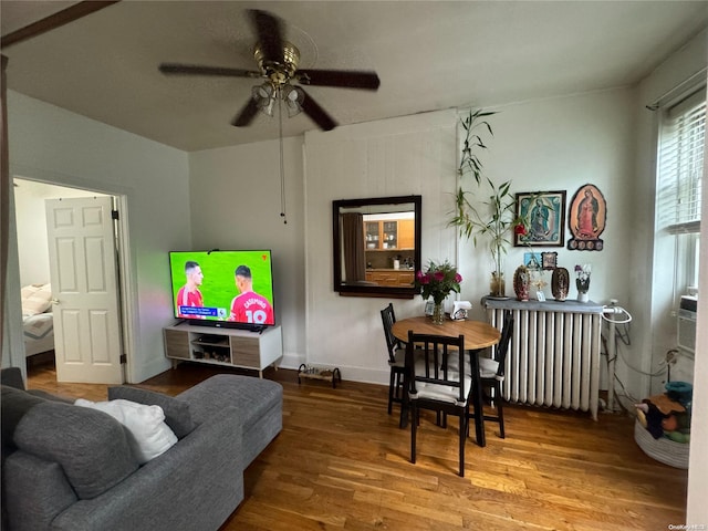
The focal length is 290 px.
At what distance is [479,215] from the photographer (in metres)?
2.66

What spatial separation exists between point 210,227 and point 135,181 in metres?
0.87

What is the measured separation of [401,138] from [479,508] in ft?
9.24

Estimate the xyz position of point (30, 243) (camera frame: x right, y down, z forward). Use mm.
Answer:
(-4781, -319, 4258)

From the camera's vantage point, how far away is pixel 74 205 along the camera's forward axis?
9.75 feet

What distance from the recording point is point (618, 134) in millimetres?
2334

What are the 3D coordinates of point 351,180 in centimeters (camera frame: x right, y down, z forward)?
(-3, -87, 295)

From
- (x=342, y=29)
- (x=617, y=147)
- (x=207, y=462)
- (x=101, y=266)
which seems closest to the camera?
(x=207, y=462)

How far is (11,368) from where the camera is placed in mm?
1444

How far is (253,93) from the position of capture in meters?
1.67

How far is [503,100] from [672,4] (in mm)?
1055

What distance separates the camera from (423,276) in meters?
2.39

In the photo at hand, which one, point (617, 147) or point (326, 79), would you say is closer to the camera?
point (326, 79)

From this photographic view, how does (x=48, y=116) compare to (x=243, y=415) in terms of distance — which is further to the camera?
(x=48, y=116)

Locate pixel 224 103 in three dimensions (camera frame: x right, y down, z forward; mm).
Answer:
(-1095, -1365, 2428)

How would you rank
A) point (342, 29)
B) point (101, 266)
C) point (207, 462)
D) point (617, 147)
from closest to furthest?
point (207, 462) → point (342, 29) → point (617, 147) → point (101, 266)

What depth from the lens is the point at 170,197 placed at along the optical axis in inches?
136

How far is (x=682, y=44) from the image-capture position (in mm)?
1818

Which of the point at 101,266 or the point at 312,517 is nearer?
the point at 312,517

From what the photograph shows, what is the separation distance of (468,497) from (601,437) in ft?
4.06

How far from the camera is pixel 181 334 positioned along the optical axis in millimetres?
3250

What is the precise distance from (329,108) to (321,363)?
2532mm

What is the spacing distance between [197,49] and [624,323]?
3.65 metres
